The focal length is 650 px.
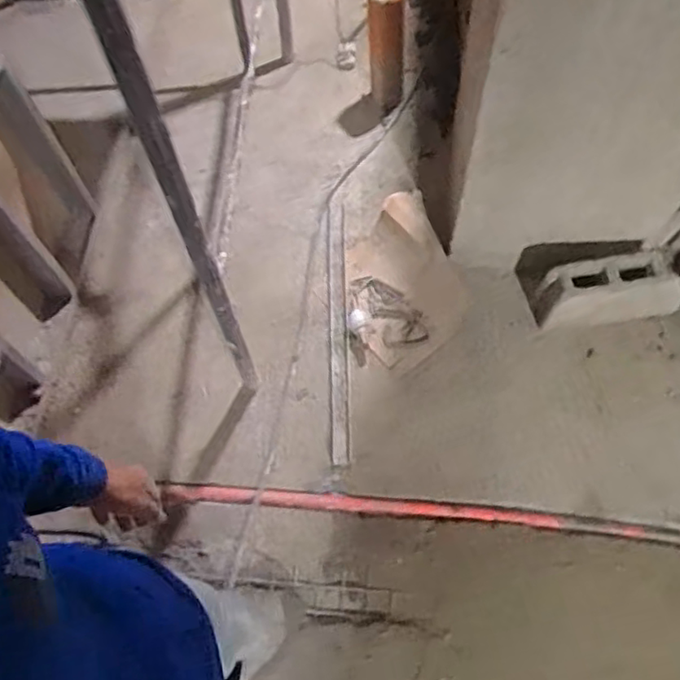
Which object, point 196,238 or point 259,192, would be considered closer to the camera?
point 196,238

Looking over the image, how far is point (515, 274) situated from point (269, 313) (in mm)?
675

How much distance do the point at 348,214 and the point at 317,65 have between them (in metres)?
0.615

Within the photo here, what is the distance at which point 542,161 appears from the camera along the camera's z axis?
58.89 inches

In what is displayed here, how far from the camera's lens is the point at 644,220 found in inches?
64.48

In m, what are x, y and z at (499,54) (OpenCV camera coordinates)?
(0.295, -0.528, 1.197)

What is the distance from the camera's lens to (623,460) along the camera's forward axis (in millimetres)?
1600

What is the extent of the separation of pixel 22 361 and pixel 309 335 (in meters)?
0.711

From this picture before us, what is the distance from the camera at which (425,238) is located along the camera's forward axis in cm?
181.3

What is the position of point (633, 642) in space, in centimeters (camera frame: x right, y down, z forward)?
(62.5, 64.6, 138.5)

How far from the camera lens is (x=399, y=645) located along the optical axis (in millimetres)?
1418

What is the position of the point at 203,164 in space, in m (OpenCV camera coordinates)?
(-0.424, -0.546, 2.012)

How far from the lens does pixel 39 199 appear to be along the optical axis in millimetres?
1604

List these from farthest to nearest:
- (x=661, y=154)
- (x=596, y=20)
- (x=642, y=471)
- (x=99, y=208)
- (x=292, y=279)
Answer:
(x=99, y=208)
(x=292, y=279)
(x=642, y=471)
(x=661, y=154)
(x=596, y=20)

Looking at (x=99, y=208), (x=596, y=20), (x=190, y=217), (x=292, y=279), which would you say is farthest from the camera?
(x=99, y=208)

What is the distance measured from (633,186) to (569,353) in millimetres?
438

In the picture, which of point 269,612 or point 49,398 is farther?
point 49,398

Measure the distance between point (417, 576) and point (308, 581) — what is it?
25.1 centimetres

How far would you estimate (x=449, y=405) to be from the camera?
65.77 inches

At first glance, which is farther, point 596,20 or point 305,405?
point 305,405

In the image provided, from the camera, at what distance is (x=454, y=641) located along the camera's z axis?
142.7 centimetres

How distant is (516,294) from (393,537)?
70.7 centimetres

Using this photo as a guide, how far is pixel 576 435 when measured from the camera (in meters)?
1.623
